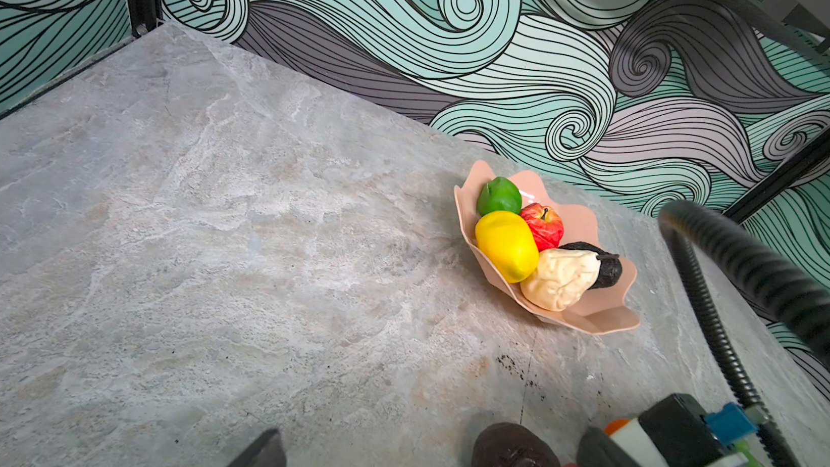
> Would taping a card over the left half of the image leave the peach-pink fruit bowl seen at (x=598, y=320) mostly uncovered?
Yes.
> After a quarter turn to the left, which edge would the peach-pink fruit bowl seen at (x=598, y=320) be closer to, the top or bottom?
Top.
